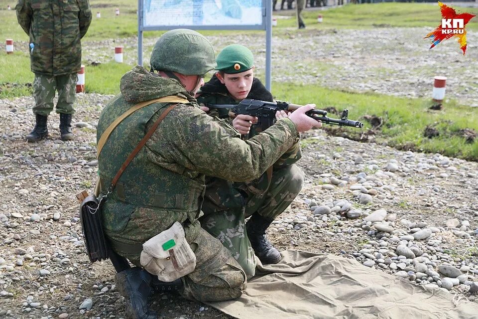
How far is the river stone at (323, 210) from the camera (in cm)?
547.7
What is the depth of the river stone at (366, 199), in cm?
573.4
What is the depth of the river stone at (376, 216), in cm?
529.3
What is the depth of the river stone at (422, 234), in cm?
493.4
